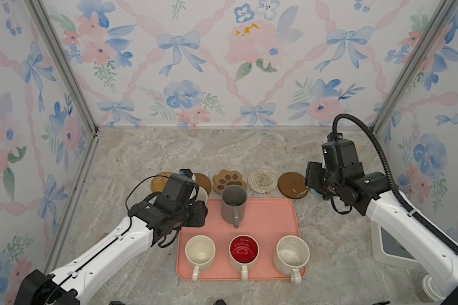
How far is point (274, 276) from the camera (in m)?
0.854
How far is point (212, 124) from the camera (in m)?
1.248
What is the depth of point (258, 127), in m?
1.258
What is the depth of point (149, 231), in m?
0.556
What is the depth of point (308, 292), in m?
0.830
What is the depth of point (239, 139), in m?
1.195
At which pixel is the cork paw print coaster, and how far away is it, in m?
(221, 180), 1.063 m
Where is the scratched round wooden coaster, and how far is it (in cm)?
(292, 184), 105.0 cm
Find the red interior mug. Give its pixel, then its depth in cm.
(244, 249), 88.3 cm
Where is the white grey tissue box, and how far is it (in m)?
(382, 243), 0.859 m
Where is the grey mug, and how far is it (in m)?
(234, 197), 0.909 m
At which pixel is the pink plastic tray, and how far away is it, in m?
(267, 221), 0.959 m
